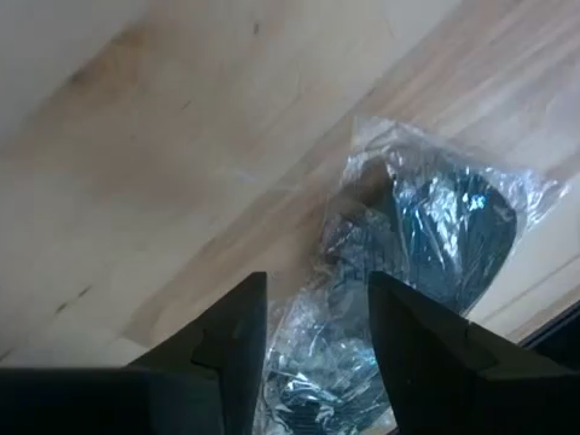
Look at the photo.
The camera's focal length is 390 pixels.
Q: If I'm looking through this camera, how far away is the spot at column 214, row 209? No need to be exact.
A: 12 cm
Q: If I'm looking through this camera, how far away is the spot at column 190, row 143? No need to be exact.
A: 10 cm
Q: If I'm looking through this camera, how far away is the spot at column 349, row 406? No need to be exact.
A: 18 cm
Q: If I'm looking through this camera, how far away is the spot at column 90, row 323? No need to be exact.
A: 12 cm
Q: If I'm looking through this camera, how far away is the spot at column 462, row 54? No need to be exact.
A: 12 cm
